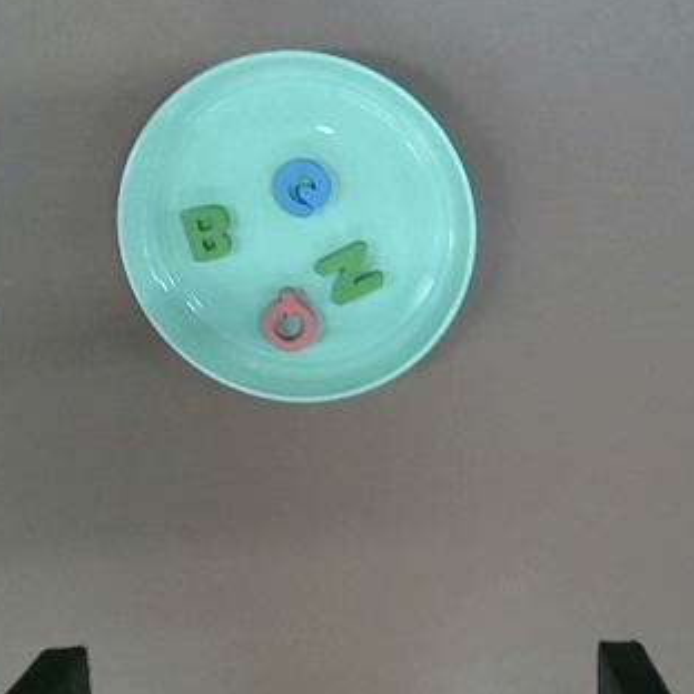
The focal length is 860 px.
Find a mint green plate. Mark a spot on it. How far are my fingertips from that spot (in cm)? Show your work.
Where the fingertips would meet: at (344, 659), depth ~ 16.4 cm
Mint green plate: at (214, 243), depth ~ 50.3 cm
Ahead = object depth - fingertip depth = 50.3 - 16.4 = 33.9 cm
Right of the fingertips ~ -9.8 cm
Down from the fingertips ~ -12.0 cm
Total distance = sqrt(ahead**2 + right**2 + down**2) = sqrt(33.9**2 + (-9.8)**2 + (-12.0)**2) = 37.3 cm
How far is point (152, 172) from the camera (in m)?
0.48
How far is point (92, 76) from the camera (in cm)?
47.4
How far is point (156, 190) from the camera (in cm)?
48.5
